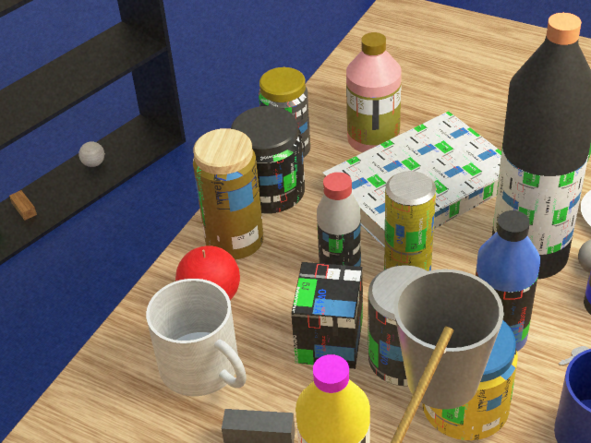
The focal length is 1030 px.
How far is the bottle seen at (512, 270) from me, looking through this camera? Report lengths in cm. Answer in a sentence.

The camera sees the bottle seen at (512, 270) at a depth of 100.1 centimetres.

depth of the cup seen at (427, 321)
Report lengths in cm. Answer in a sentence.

The camera sees the cup seen at (427, 321) at a depth of 79.1 centimetres.

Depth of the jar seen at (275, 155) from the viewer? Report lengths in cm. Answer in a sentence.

The camera is separated from the jar seen at (275, 155) by 119.3 centimetres.

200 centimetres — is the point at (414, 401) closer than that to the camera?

Yep.

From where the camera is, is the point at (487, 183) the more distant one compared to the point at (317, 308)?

Yep.

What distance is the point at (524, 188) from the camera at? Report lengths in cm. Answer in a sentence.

The range from the camera to the point at (524, 188) is 107.3 centimetres.

